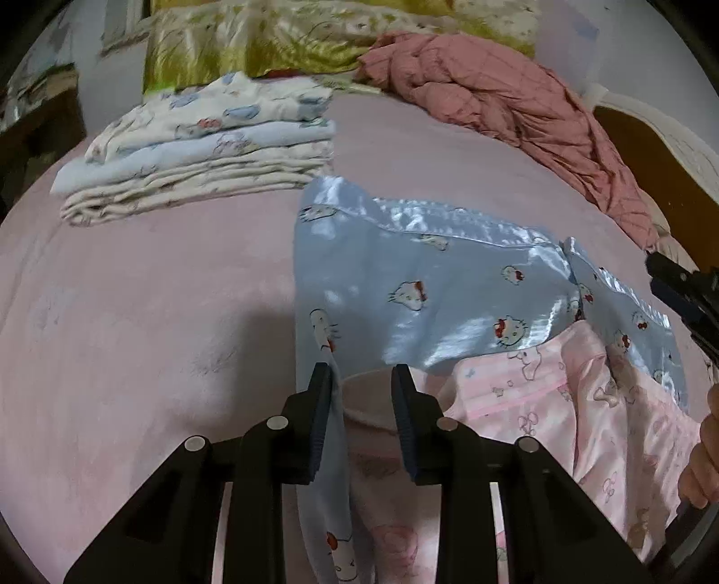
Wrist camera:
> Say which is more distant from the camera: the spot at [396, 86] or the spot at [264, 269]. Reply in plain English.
The spot at [396, 86], I'd say.
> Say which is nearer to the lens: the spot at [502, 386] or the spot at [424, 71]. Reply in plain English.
That would be the spot at [502, 386].
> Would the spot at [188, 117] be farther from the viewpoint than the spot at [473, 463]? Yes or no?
yes
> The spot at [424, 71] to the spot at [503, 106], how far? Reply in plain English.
That's roughly 23.3 cm.
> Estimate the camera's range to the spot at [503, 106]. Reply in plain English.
The depth is 53.4 cm.
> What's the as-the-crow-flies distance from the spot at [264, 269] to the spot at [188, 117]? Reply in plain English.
My estimate is 18.3 cm.
